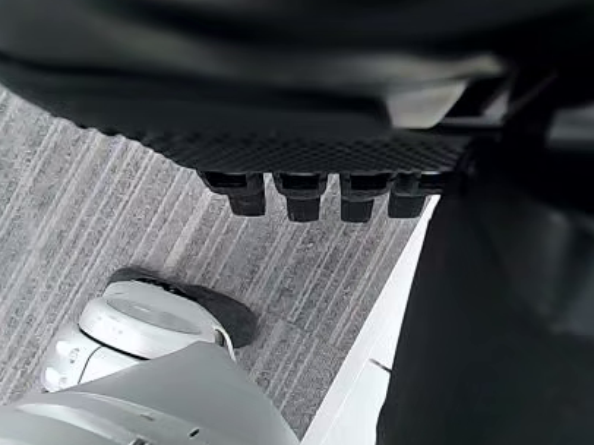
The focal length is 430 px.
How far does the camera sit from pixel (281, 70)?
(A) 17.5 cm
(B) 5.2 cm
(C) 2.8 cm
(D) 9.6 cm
(B)
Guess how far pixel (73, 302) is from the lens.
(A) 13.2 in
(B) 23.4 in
(B)
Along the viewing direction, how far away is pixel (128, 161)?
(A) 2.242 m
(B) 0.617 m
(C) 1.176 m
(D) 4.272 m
(B)
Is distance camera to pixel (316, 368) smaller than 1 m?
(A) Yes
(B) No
(A)
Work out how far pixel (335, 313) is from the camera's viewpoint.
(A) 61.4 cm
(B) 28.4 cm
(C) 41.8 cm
(A)
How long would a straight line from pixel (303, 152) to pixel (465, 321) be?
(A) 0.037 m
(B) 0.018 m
(A)
